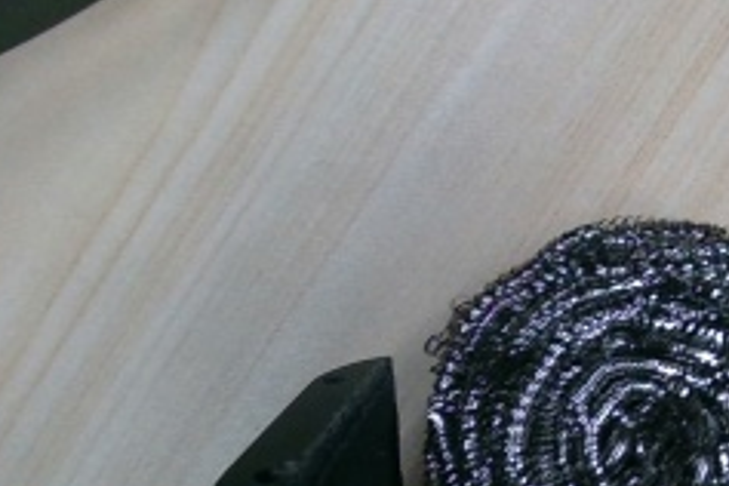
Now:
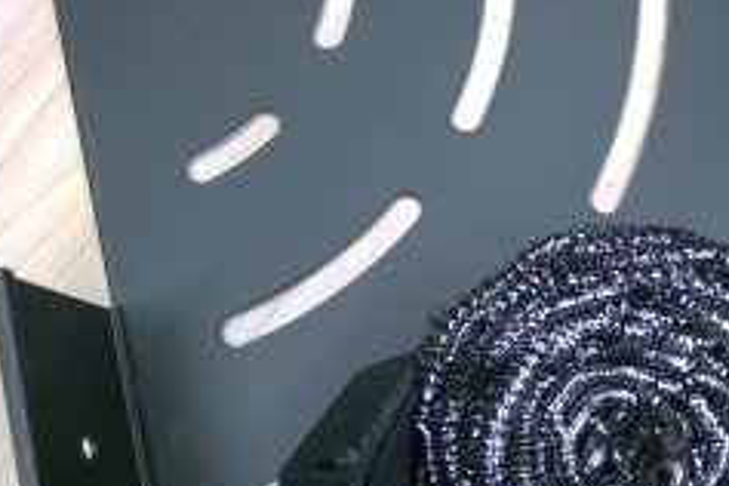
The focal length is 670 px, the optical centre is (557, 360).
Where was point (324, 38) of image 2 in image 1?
out of view
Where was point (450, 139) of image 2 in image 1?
out of view
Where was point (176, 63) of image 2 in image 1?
out of view
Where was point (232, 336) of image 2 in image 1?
out of view
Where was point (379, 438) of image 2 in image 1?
on the gripper
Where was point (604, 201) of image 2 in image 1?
out of view
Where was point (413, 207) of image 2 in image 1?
out of view
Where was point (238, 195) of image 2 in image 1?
out of view
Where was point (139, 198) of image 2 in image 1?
out of view
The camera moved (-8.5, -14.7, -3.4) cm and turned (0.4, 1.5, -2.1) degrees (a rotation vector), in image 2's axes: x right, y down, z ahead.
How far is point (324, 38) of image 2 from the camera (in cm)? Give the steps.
In image 1: out of view, so can't triangulate
Depth ≈ 16.9 cm
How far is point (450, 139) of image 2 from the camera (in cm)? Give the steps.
In image 1: out of view, so can't triangulate
Depth ≈ 16.8 cm
